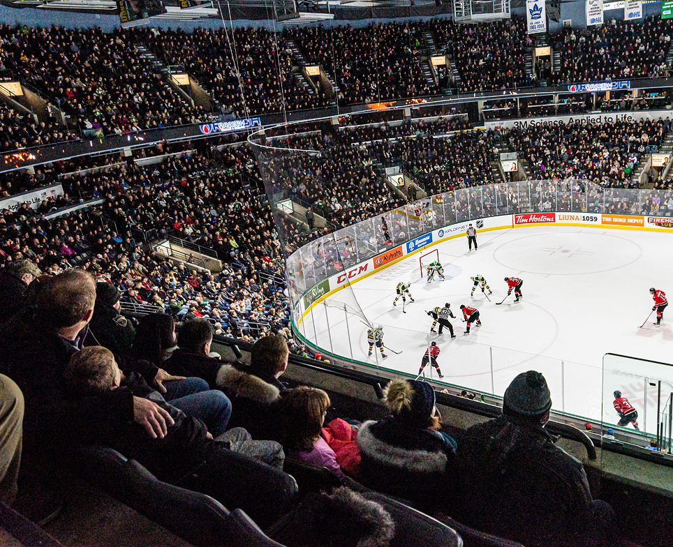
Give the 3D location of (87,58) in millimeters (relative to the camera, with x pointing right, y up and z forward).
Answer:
(-10028, 8678, 22141)

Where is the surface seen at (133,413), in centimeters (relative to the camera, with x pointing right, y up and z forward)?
(-85, -59, 231)

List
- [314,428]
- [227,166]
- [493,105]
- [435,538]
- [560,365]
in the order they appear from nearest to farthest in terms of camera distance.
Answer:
[435,538]
[314,428]
[560,365]
[227,166]
[493,105]

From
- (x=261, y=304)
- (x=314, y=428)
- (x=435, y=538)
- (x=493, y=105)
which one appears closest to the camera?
(x=435, y=538)

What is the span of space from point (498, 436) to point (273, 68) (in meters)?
29.5

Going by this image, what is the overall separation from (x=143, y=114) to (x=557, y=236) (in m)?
18.1

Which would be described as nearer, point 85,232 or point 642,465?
point 642,465

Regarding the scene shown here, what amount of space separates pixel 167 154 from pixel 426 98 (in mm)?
15089

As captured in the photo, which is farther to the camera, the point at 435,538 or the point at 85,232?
the point at 85,232

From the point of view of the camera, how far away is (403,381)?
2633 millimetres

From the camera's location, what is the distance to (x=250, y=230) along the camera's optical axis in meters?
20.3

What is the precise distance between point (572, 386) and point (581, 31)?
33119 mm

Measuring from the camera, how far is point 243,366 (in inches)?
133

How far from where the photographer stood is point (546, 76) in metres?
33.0

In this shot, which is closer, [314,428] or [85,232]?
[314,428]

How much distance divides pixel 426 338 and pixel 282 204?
7.80 metres

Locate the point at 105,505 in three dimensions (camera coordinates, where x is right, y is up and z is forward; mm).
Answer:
(-944, -946, 2240)

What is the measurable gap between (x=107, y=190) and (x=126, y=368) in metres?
19.2

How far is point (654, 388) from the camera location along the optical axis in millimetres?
4039

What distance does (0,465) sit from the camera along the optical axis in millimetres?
2012

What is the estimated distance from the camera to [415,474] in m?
2.45

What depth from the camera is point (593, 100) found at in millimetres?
31953

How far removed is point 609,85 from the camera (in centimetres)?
3078
